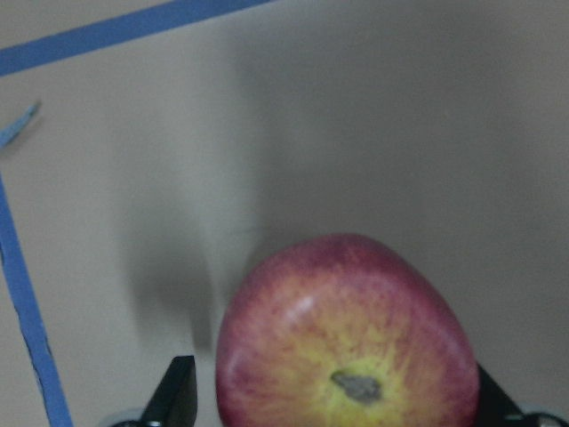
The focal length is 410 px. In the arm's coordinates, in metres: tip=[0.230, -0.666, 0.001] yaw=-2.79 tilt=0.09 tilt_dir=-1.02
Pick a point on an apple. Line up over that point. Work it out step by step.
Apple: at (339, 337)
Where the gripper would land: (318, 358)
Offset right in the image ≈ 0.002 m
Offset up in the image ≈ 0.030 m
Image right, in the arm's axes = (cos(yaw), sin(yaw)) = (cos(-2.79), sin(-2.79)) = (-0.939, -0.344)
Image up, in the arm's axes = (-sin(yaw), cos(yaw)) = (0.344, -0.939)
Move = offset right × image right + offset up × image up = 0.002 × (-0.939, -0.344) + 0.030 × (0.344, -0.939) = (0.008, -0.029) m
Target = tip + move = (0.230, -0.666) + (0.008, -0.029) = (0.238, -0.695) m
Length of the move = √(0.008² + (-0.029)²) = 0.030 m
Lined up already (within 0.02 m)? 0.030 ≥ 0.02, so no
